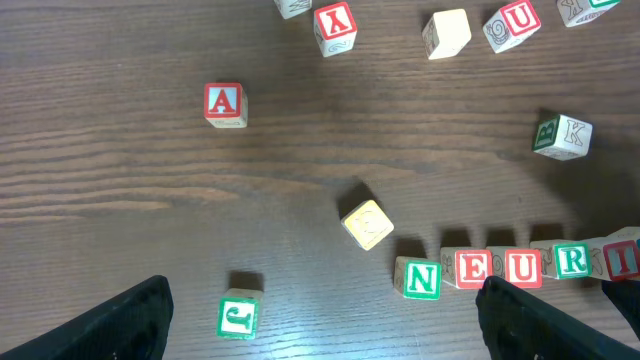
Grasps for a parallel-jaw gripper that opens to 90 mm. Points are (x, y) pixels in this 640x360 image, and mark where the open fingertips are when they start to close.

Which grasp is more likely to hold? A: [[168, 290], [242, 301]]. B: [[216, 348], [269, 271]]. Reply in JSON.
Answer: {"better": "B", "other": "finger_hits_object"}

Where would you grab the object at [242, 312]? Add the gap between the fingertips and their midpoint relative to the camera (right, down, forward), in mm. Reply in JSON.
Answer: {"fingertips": [[212, 308], [274, 311]], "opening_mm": 52, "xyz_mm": [-66, 109, 270]}

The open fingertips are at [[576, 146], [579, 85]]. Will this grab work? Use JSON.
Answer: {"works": false, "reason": "finger_hits_object"}

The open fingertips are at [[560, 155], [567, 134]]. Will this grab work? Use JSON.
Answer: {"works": false, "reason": "too_narrow"}

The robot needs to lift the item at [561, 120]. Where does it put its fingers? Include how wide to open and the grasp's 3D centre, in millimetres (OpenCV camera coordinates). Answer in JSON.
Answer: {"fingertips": [[515, 119], [591, 161]], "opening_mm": 81, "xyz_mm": [215, -37, 300]}

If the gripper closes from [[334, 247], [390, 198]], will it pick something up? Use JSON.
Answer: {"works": true}

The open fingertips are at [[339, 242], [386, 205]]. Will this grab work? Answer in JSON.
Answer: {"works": true}

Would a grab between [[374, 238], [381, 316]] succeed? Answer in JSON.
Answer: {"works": false, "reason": "slips"}

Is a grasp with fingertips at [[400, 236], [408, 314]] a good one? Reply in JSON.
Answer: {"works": true}

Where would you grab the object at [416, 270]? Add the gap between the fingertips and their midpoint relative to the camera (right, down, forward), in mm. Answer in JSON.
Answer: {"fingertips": [[399, 239], [419, 312]], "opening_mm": 64, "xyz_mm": [75, 83, 280]}

